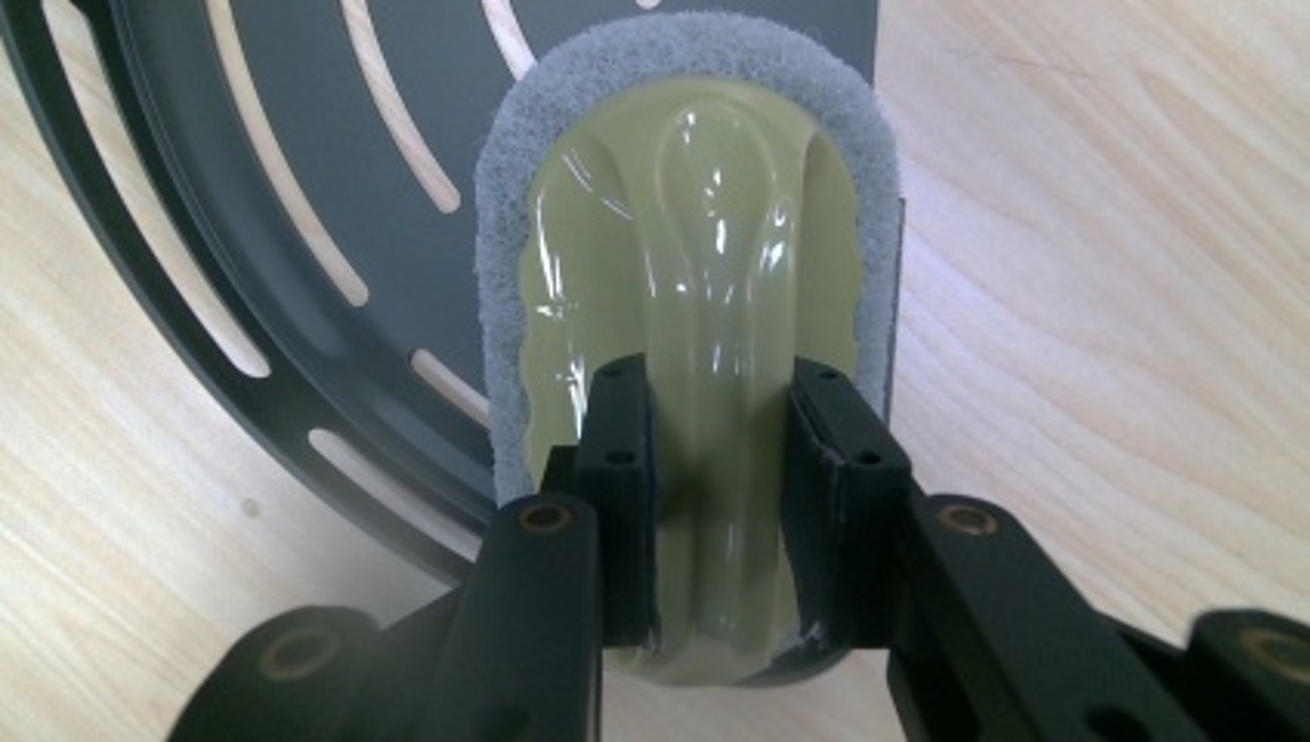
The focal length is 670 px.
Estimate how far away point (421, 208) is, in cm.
19.9
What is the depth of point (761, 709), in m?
0.215
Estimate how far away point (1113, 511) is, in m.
0.197
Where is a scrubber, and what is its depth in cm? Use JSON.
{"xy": [690, 199], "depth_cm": 9.4}
